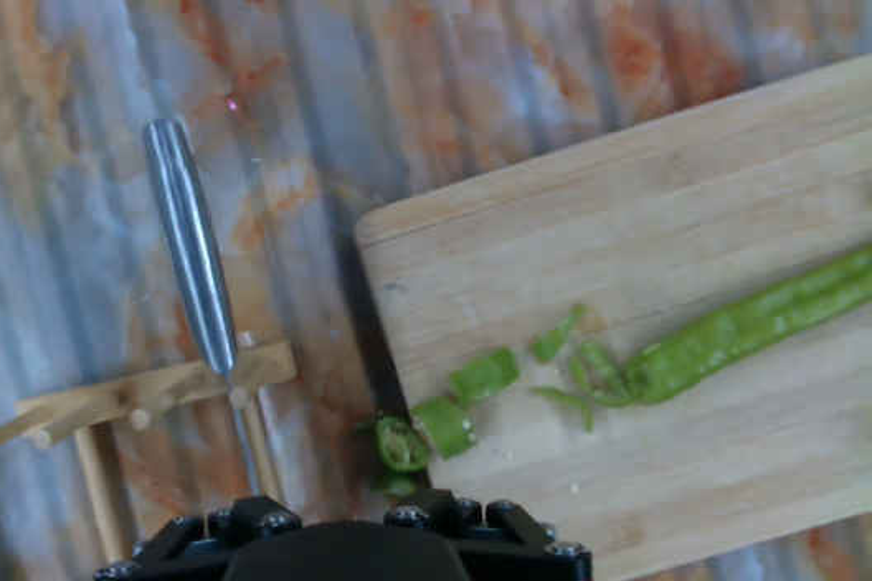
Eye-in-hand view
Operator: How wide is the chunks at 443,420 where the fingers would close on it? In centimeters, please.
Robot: 2.4
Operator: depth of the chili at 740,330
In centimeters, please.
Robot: 37.6
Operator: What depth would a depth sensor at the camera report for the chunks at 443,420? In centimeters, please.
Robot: 39.5
